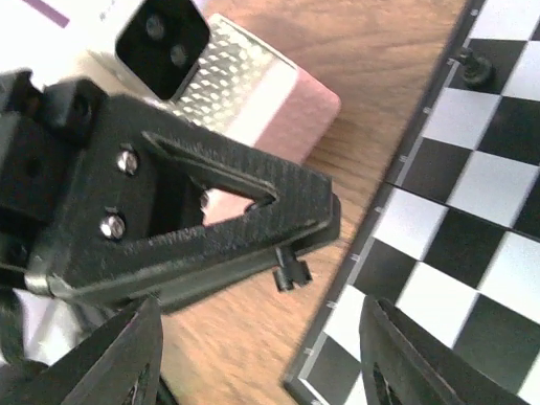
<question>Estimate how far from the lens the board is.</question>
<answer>about 200 millimeters</answer>
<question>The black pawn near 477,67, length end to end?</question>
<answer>about 23 millimeters</answer>
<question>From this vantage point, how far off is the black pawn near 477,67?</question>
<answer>about 222 millimeters</answer>
